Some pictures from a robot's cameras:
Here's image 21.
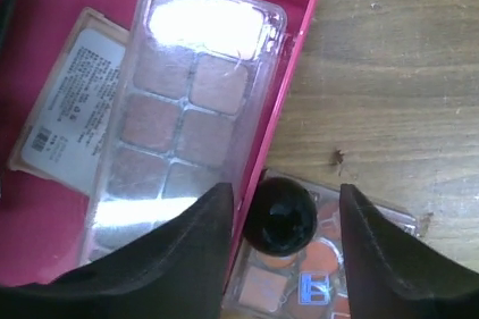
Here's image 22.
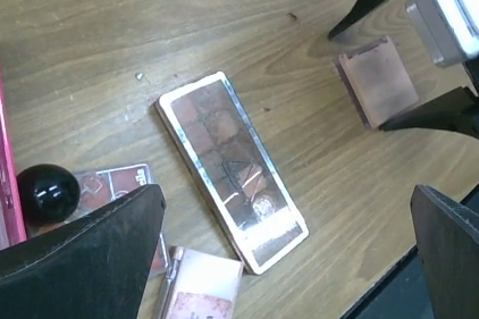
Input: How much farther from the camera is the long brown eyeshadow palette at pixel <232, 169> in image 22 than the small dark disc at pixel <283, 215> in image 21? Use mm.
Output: 127mm.
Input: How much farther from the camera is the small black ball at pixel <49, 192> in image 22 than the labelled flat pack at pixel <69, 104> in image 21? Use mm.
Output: 37mm.
